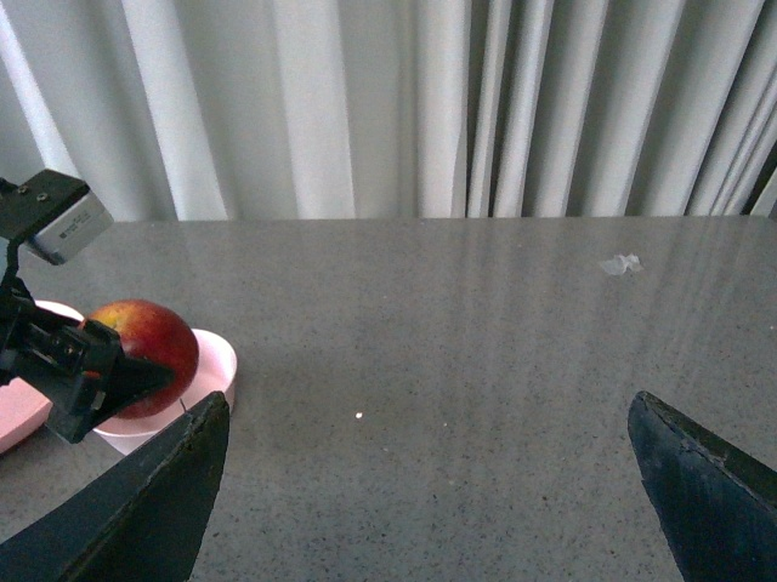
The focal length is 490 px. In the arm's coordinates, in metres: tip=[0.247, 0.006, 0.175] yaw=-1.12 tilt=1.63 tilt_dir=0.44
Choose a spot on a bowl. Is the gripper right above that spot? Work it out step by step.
Bowl: pixel (125, 435)
Where the gripper would land: below the picture
Offset right in the picture: about -0.197 m
Offset up in the picture: about 0.178 m
Picture right, in the arm's axes = (cos(yaw), sin(yaw)) = (cos(-1.12), sin(-1.12)) = (0.436, -0.900)
Picture up, in the arm's axes = (-sin(yaw), cos(yaw)) = (0.900, 0.436)
Move = offset right * picture right + offset up * picture up = -0.197 * (0.436, -0.900) + 0.178 * (0.900, 0.436) = (0.074, 0.255) m
Goal = tip + move = (0.247, 0.006) + (0.074, 0.255) = (0.321, 0.261) m
Distance to move = sqrt(0.074^2 + 0.255^2) = 0.266 m
Lined up (within 0.02 m)? 0.266 >= 0.02, so no
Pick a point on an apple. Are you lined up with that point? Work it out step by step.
Apple: pixel (154, 334)
Where the gripper would land: below the picture
Offset right in the picture: about -0.170 m
Offset up in the picture: about 0.202 m
Picture right, in the arm's axes = (cos(yaw), sin(yaw)) = (cos(-1.12), sin(-1.12)) = (0.436, -0.900)
Picture up, in the arm's axes = (-sin(yaw), cos(yaw)) = (0.900, 0.436)
Move = offset right * picture right + offset up * picture up = -0.170 * (0.436, -0.900) + 0.202 * (0.900, 0.436) = (0.108, 0.241) m
Goal = tip + move = (0.247, 0.006) + (0.108, 0.241) = (0.355, 0.247) m
Distance to move = sqrt(0.108^2 + 0.241^2) = 0.264 m
Lined up (within 0.02 m)? 0.264 >= 0.02, so no
